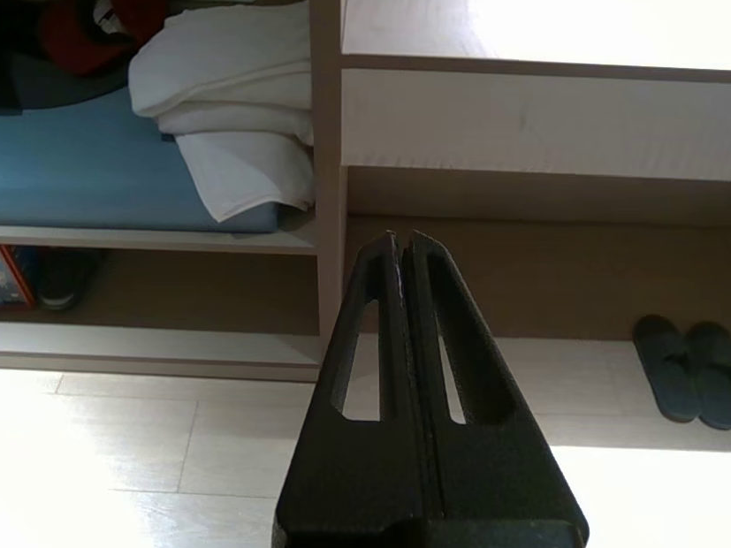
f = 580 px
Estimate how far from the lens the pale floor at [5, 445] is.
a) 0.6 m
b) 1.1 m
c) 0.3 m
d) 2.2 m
b) 1.1 m
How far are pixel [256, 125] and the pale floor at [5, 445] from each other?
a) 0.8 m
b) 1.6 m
a) 0.8 m
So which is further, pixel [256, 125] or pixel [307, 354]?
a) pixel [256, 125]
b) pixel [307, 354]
b) pixel [307, 354]
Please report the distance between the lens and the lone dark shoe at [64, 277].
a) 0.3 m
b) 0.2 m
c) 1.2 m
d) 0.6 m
c) 1.2 m
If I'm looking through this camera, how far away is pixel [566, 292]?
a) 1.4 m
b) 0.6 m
a) 1.4 m
